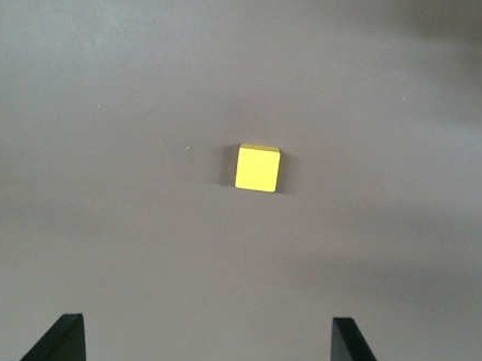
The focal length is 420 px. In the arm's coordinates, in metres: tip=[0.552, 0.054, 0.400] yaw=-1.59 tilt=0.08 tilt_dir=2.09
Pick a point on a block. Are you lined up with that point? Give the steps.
Block: pixel (258, 170)
Spot straight below the gripper: (249, 176)
Offset right in the picture ≈ 0.011 m
Offset up in the picture ≈ 0.008 m
Picture right, in the arm's axes = (cos(yaw), sin(yaw)) = (cos(-1.59), sin(-1.59)) = (-0.019, -1.000)
Picture up, in the arm's axes = (-sin(yaw), cos(yaw)) = (1.000, -0.019)
Move = offset right × picture right + offset up × picture up = 0.011 × (-0.019, -1.000) + 0.008 × (1.000, -0.019) = (0.008, -0.011) m
Goal = tip + move = (0.552, 0.054) + (0.008, -0.011) = (0.560, 0.043) m
Length of the move = √(0.008² + (-0.011)²) = 0.014 m
Lined up (within 0.02 m)? 0.014 < 0.02, so yes
